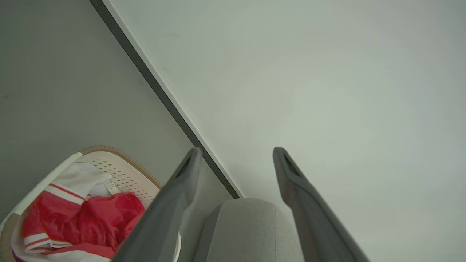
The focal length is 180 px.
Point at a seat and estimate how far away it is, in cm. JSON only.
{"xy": [247, 229], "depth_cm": 60.4}
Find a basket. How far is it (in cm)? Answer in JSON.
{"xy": [127, 172], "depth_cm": 40.4}
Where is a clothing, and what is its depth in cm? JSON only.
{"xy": [98, 218], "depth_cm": 35.0}
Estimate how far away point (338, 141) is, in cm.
71.1
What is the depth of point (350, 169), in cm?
78.3
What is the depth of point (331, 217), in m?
0.063
